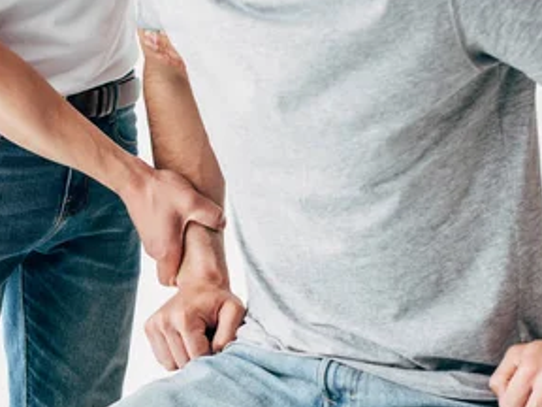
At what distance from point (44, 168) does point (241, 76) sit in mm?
416

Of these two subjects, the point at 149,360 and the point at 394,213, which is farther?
the point at 149,360

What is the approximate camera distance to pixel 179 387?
1.50m

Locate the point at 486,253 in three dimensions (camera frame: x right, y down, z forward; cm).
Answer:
(22, 5, 140)

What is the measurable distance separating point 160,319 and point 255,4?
42 cm

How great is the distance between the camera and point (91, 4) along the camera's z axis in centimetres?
180

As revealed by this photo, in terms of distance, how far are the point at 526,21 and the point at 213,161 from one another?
1.82 feet

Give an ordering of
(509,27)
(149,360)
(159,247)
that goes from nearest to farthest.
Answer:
(509,27), (159,247), (149,360)

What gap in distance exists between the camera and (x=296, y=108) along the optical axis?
1.42 metres

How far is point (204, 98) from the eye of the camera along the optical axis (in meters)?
1.53

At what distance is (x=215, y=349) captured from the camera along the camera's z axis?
1.63m

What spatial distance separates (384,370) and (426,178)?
201 millimetres

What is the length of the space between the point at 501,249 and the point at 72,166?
1.87 feet

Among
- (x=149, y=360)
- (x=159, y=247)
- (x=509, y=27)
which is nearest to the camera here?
(x=509, y=27)

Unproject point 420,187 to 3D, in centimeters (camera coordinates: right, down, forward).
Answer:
(15, -2, 140)

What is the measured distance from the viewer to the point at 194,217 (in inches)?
65.9

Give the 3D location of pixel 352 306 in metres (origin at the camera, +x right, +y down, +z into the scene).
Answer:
(0.09, 0.11, 1.44)

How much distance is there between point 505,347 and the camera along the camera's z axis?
1.42 metres

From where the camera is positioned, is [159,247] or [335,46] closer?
[335,46]

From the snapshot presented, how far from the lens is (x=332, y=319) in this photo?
1.45 m

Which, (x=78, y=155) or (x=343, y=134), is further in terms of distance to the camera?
(x=78, y=155)

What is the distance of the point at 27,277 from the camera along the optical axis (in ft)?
6.20

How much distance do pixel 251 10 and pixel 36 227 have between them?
1.63ft
